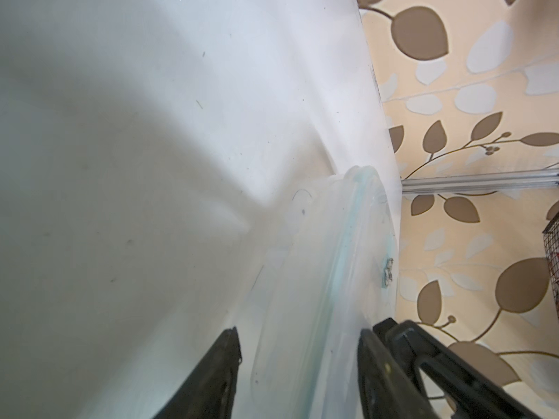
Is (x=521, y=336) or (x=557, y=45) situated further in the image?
(x=521, y=336)

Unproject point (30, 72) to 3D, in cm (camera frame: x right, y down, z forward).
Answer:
(-7.3, -3.8, 7.6)

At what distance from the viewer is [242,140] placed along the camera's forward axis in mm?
146

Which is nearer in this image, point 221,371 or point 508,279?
point 221,371

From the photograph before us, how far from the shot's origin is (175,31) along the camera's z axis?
112 mm

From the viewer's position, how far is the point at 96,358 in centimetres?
8.9

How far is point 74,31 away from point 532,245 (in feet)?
2.678

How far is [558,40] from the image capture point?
0.328 metres

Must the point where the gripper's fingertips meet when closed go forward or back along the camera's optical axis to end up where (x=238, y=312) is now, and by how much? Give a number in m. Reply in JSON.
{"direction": "forward", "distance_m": 0.049}

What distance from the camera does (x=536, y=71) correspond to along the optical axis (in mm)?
370

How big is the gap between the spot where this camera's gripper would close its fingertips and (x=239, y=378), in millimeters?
71

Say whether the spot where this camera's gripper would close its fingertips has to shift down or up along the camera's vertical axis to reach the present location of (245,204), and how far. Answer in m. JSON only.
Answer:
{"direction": "up", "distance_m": 0.053}

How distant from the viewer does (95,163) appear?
0.089 metres

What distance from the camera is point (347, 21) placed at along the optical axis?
0.306 m

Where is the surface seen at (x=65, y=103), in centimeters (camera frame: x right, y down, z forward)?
(-6.9, -3.2, 8.2)

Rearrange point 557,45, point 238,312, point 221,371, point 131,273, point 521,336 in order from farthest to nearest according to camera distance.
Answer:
point 521,336 → point 557,45 → point 238,312 → point 131,273 → point 221,371

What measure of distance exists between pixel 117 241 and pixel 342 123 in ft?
0.867

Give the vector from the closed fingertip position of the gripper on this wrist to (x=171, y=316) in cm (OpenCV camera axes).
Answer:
(-5.7, -0.5, 1.6)

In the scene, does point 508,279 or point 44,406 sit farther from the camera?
point 508,279

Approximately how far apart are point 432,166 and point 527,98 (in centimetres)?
24.3

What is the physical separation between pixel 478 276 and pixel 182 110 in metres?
0.728

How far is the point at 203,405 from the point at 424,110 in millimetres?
611

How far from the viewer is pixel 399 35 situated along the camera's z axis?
15.34 inches

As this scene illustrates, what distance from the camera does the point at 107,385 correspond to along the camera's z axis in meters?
0.092

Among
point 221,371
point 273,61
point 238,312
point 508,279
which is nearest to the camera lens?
point 221,371

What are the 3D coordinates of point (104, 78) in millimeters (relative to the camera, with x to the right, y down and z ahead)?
(-63, -45, 91)

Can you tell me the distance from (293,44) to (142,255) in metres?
0.186
